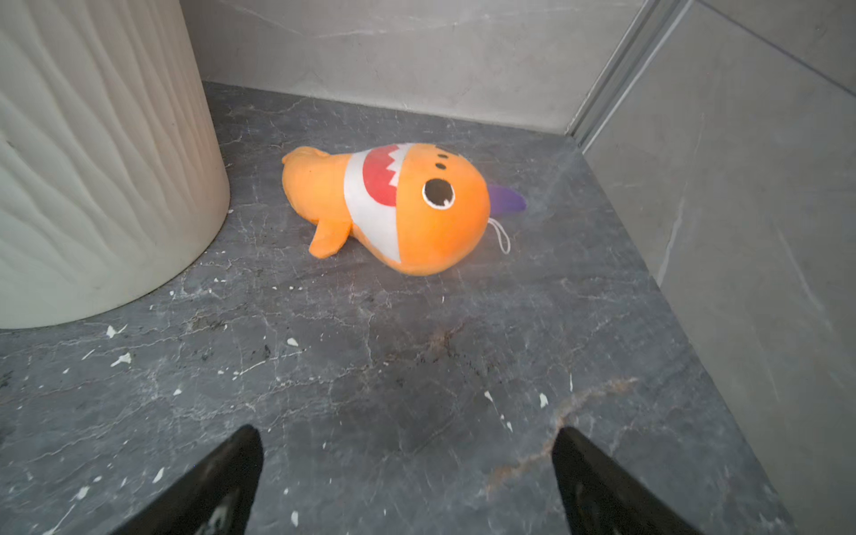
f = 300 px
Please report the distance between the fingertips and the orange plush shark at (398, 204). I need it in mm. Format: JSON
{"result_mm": 154}
